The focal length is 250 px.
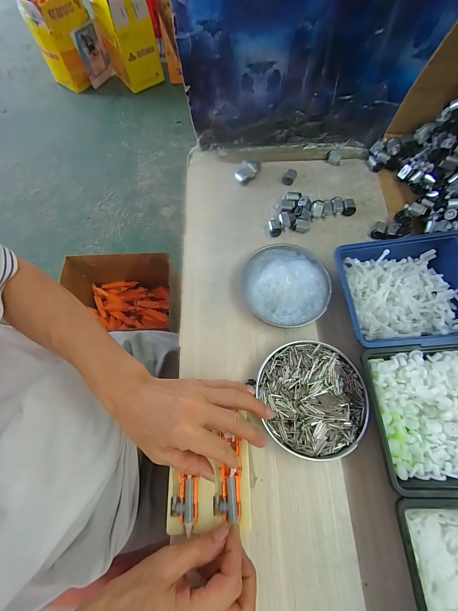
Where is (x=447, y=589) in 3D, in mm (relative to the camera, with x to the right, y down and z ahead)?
(198, 258, 227)

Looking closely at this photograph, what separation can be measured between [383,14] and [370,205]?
0.804 feet

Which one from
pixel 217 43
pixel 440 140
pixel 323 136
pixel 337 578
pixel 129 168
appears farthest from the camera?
pixel 129 168

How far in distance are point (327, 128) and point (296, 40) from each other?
5.79 inches

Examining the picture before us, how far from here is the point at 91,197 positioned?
1.311m

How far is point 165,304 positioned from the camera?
885mm

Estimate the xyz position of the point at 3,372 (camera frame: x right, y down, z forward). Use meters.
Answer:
(-0.233, 0.069, 0.259)

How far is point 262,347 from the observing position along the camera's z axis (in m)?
0.352

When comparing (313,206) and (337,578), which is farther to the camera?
(313,206)

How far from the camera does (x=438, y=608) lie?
22.0 cm

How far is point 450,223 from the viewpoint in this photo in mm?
377

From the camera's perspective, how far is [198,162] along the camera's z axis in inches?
19.47

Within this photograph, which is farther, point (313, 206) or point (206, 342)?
point (313, 206)

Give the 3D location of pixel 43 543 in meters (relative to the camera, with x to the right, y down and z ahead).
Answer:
(-0.184, 0.237, 0.249)

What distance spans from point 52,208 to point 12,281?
131.1 cm

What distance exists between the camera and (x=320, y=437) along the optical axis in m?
0.292

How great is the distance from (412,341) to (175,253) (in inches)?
44.53

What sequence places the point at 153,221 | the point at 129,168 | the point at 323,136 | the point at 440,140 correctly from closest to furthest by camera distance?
the point at 440,140 → the point at 323,136 → the point at 153,221 → the point at 129,168

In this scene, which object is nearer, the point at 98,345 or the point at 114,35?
the point at 98,345

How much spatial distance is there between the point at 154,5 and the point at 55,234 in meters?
1.443

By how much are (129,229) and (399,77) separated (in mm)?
1182

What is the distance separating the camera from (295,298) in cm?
36.6

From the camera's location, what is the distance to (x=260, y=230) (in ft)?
1.417
